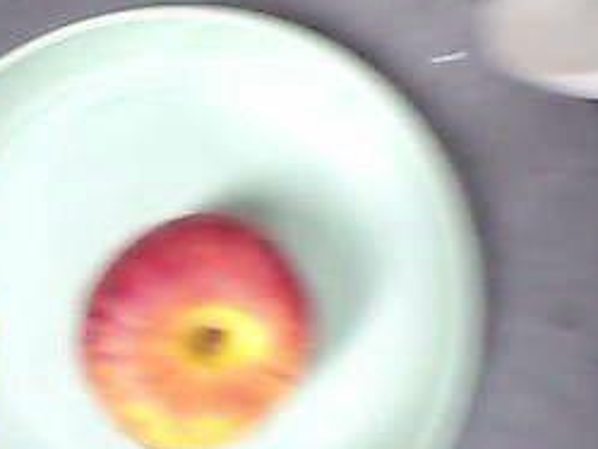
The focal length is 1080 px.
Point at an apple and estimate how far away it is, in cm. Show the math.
Position in the image: (198, 332)
Edge pixels: (103, 402), (288, 264)
Size in pixels = √((288 - 103)² + (402 - 264)²) = 231 px
Physical size ≈ 6.3 cm
Depth = focal length · physical size / size in pixels = 1080 · 6.3 / 231 = 29.5 cm
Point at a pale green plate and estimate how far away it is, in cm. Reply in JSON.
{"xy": [133, 118], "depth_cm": 37.5}
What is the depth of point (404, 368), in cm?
37.0
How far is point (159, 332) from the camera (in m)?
0.303
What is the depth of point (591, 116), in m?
0.408
